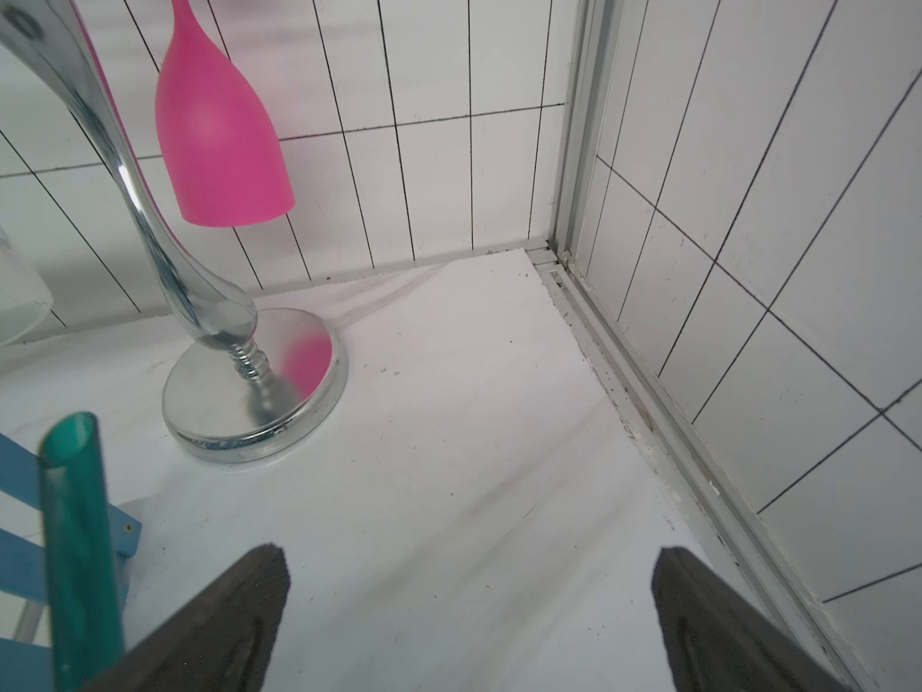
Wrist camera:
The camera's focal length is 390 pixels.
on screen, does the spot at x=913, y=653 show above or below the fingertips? below
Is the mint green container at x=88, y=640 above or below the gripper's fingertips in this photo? below
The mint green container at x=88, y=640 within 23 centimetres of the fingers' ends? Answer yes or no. yes
